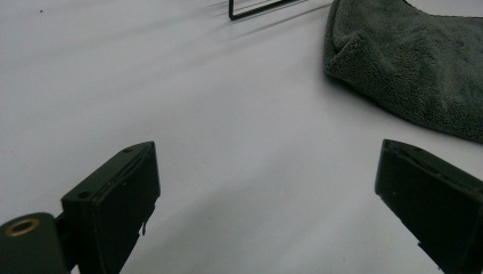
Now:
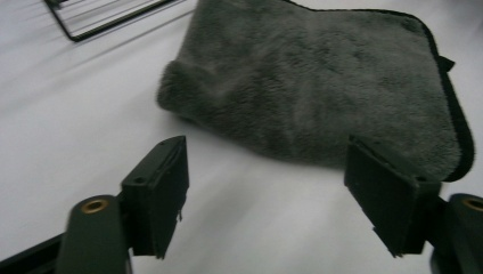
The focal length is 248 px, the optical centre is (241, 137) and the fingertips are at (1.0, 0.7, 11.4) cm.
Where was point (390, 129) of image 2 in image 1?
out of view
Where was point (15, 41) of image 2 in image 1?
[184, 15]
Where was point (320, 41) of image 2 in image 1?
[456, 36]
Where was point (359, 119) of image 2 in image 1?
out of view
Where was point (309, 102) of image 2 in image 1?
[452, 82]
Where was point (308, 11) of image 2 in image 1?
[428, 15]
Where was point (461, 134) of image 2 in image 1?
out of view
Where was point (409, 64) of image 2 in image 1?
out of view
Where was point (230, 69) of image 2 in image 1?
[381, 49]
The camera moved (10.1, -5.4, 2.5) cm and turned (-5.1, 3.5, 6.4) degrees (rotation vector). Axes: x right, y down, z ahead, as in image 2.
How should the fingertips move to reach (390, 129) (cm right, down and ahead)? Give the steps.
Same point in image 1: out of view, so can't triangulate
Depth by eye ≈ 16.5 cm
Right of the camera = (x - centre x) × depth / focal length = (390 - 241) × 16.5 / 248 = 9.9 cm
Down from the camera = (y - centre y) × depth / focal length = (129 - 137) × 16.5 / 248 = -0.5 cm
Offset = (right, down, depth) - fingertips = (9.9, -0.5, 16.5) - (1.0, 0.7, 11.4) = (8.9, -1.2, 5.1) cm
Between the fingers? no
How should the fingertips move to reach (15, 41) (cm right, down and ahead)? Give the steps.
Same point in image 1: (184, 15)
Lens distortion: small
Without the rotation = (184, 15) rotated by (5.1, -3.5, -6.4) degrees = (149, -8)
Parallax in x = 149 - 15 = 134 px
Pixels from centre = 149 - 241 = -92 px
Depth = (focal length × move right - pixels from centre × move ahead) / parallax = (248 × 10.1 - (-92) × 2.5) / 134 = (2504.8 - (-230)) / 134 = 2734.8 / 134 = 20.4 cm
Right of the camera ≈ -18.8 cm
Down from the camera ≈ -7.9 cm
Offset = (right, down, depth) - fingertips = (-18.8, -7.9, 20.4) - (1.0, 0.7, 11.4) = (-19.8, -8.6, 9.0) cm
Between the fingers? no
